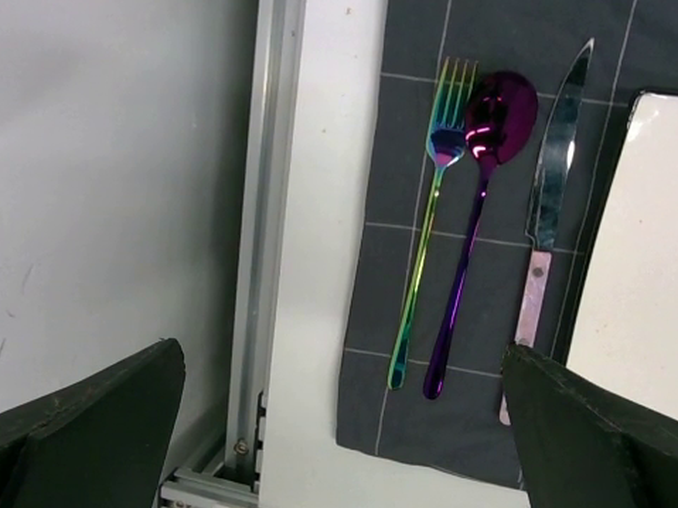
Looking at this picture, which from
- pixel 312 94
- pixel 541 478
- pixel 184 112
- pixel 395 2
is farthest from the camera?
pixel 184 112

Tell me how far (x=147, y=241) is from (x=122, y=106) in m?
0.096

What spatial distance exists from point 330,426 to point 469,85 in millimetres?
245

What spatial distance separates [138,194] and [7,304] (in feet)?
0.373

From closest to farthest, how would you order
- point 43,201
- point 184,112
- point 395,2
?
point 43,201
point 395,2
point 184,112

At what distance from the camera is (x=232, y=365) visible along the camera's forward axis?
0.456m

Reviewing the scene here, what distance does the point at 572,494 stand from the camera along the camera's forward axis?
98 millimetres

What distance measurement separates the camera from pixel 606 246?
1.019 ft

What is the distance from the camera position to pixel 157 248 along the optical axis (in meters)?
0.413

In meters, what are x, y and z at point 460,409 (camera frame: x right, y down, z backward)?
(0.081, 0.104, -0.362)

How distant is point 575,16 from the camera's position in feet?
0.997

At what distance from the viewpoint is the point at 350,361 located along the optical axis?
0.373 meters

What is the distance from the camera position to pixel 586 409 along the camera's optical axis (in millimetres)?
93

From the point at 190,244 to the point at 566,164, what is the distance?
289 millimetres

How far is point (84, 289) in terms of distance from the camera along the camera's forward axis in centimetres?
34.8

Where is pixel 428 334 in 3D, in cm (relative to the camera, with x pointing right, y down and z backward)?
(5.9, 5.3, -35.9)

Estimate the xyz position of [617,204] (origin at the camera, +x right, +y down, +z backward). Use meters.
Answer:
(0.156, -0.028, -0.304)

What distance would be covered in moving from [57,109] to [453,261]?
238 millimetres

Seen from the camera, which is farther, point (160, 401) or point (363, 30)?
point (363, 30)

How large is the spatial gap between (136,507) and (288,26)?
13.04 inches

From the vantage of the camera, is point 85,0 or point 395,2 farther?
point 395,2

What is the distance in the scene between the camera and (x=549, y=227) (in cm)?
32.5

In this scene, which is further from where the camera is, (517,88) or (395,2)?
(395,2)
